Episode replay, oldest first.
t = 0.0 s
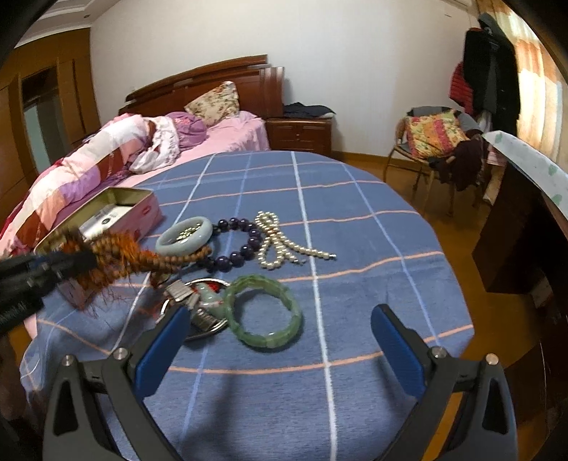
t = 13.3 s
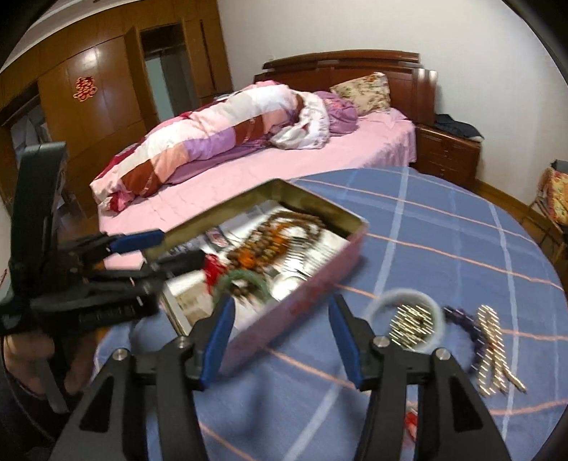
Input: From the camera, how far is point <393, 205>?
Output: 295 mm.
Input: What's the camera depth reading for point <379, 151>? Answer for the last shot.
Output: 947 mm.
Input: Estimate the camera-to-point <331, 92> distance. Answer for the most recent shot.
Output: 1602 mm.
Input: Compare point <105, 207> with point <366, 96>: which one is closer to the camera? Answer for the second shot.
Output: Point <105, 207>.
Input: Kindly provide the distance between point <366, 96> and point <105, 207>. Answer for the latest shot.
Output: 1795 mm.
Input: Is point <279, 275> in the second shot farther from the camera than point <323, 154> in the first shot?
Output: No.
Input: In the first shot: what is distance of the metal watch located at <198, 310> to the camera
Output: 159 mm.
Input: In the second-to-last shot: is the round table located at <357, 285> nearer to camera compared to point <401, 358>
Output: No.
